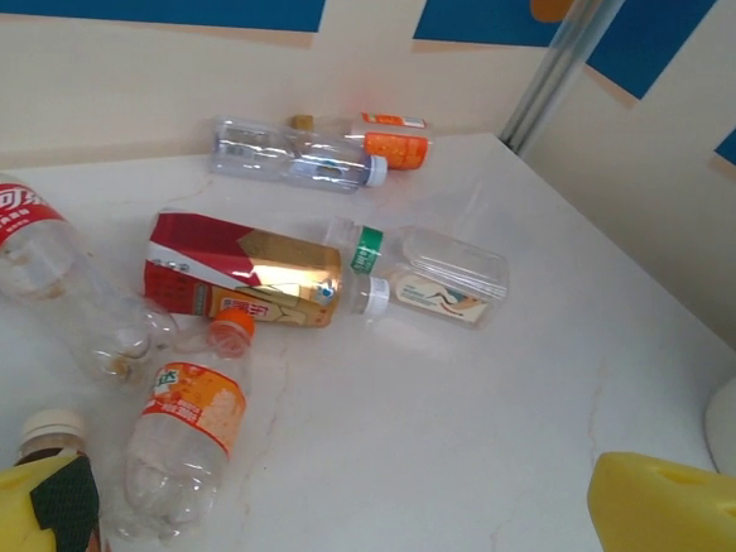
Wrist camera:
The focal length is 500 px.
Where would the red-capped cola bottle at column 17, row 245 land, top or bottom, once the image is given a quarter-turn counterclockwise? Bottom.
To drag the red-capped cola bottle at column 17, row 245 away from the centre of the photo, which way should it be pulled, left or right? Left.
